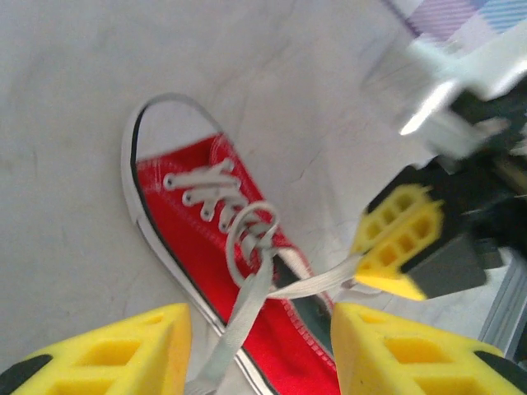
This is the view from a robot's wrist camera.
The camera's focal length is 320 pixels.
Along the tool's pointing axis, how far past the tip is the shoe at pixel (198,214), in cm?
12.3 centimetres

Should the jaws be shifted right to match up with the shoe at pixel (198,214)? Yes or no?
no

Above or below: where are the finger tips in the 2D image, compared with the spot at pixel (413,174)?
below

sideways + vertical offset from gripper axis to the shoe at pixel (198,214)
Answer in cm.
4.1 centimetres left / 3.3 centimetres down

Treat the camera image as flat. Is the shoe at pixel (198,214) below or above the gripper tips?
above

